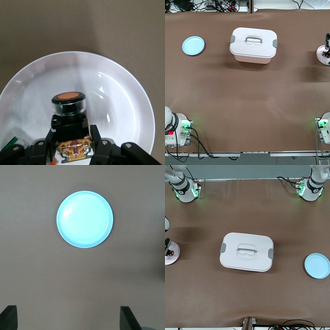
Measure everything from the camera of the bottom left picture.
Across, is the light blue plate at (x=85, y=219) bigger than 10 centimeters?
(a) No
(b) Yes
(b) Yes
